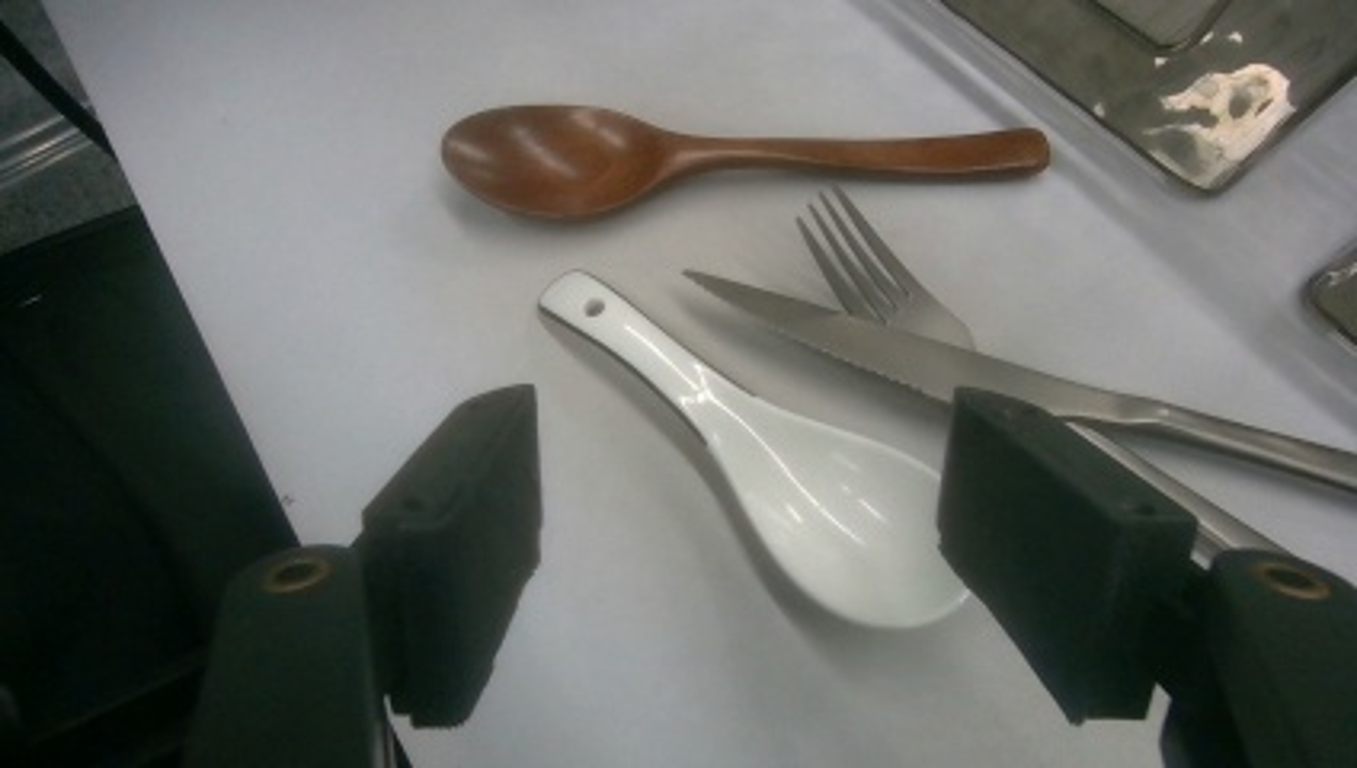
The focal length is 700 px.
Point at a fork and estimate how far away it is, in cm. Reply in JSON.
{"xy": [884, 296], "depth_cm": 19.6}
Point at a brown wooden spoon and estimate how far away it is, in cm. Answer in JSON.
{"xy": [548, 161], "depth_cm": 20.1}
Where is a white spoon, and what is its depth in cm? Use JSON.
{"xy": [836, 494], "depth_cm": 17.0}
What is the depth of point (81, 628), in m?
0.191
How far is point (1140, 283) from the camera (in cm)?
20.1
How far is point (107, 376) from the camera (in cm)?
21.9
